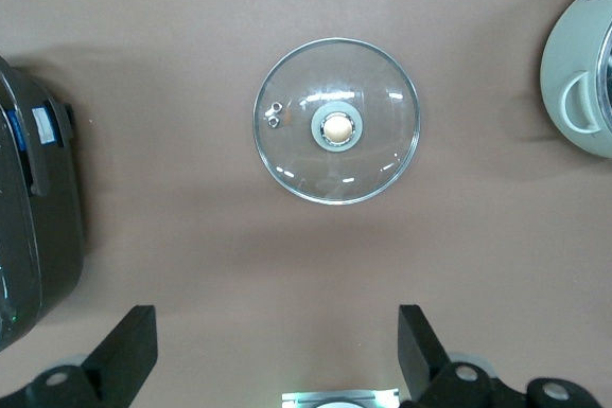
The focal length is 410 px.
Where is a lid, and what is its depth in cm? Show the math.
Position in the image: (336, 121)
Edge pixels: (336, 38), (336, 204)
Span in pixels = 204 - 38 = 166 px
Actual span: about 23.8 cm
Depth = focal length * actual span / span in pixels = 410 * 23.8 / 166 = 58.8 cm
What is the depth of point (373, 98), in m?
0.587
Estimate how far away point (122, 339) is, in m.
0.124
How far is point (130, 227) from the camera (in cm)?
62.4
